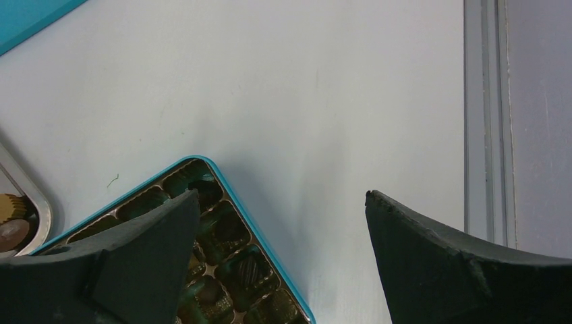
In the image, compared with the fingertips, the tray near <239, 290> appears lower.
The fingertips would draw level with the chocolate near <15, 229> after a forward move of 39 mm.
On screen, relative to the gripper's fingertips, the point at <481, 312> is lower.
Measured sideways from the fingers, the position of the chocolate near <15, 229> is 245 mm to the left.
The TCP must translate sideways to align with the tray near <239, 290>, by 36 mm to the left.
